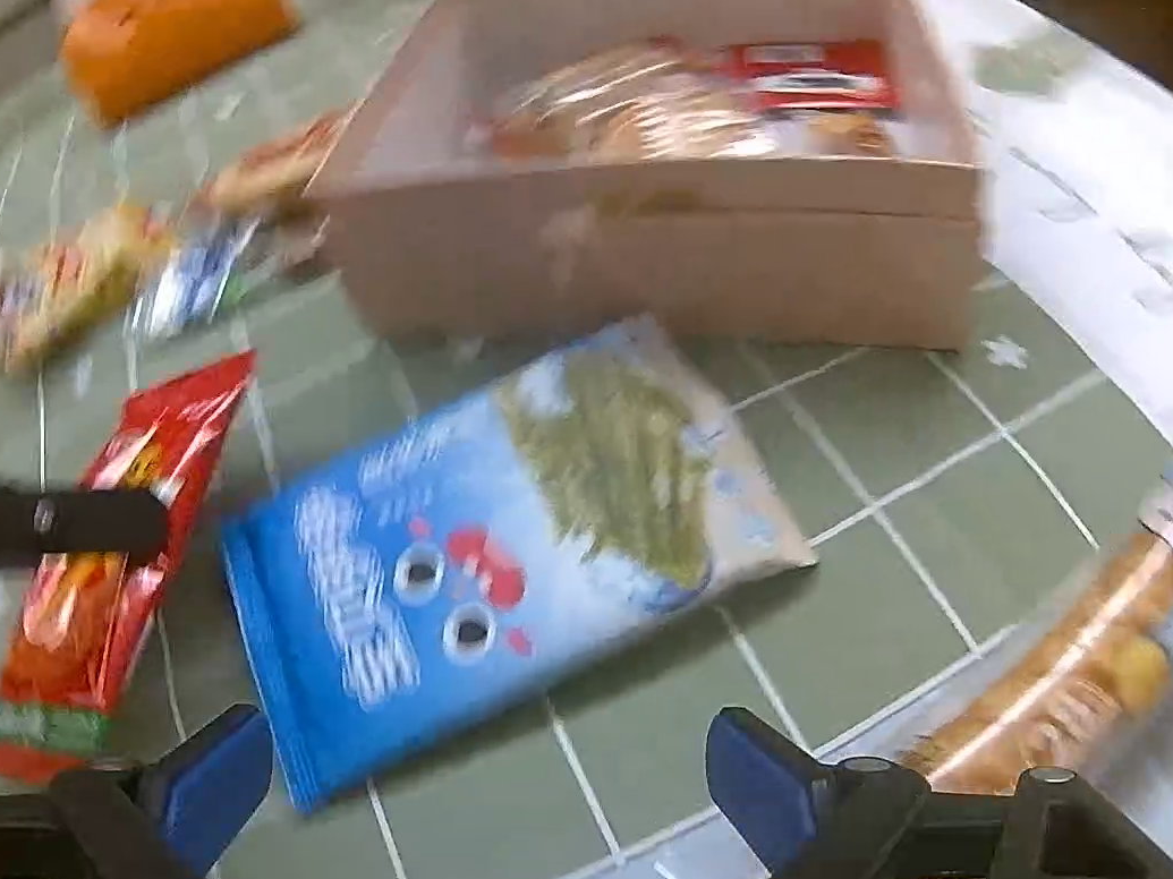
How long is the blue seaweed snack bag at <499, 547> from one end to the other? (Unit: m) 0.152 metres
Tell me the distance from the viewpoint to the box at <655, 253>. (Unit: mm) 233 millimetres
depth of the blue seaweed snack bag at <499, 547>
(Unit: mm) 224 millimetres
